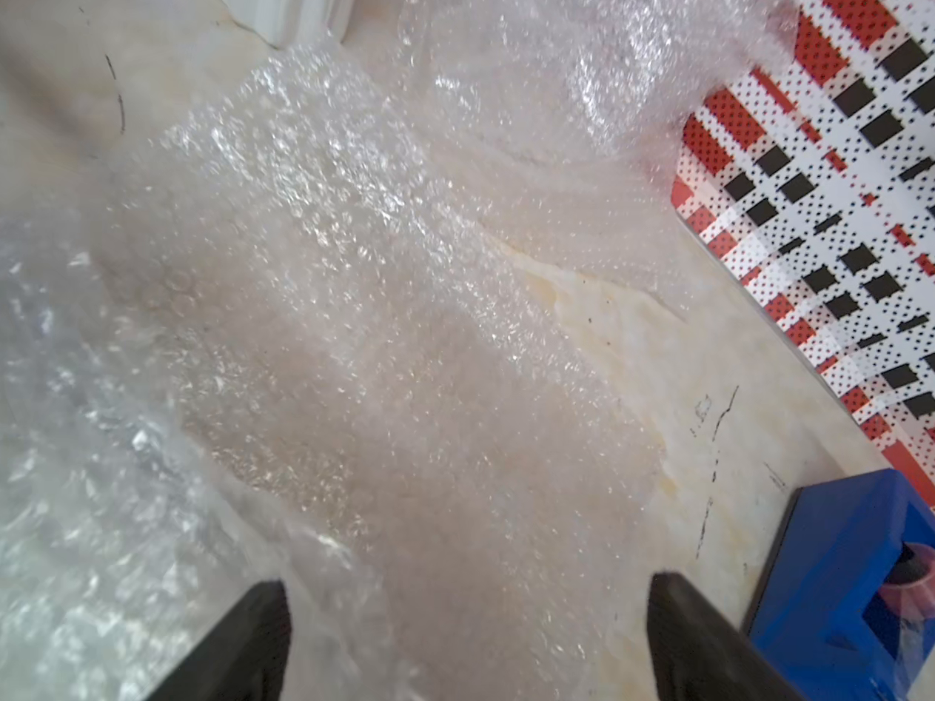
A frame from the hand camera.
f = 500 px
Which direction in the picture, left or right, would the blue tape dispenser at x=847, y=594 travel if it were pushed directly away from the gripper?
right
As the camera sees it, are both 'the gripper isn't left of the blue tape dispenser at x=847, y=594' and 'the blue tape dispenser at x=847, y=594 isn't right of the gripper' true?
no
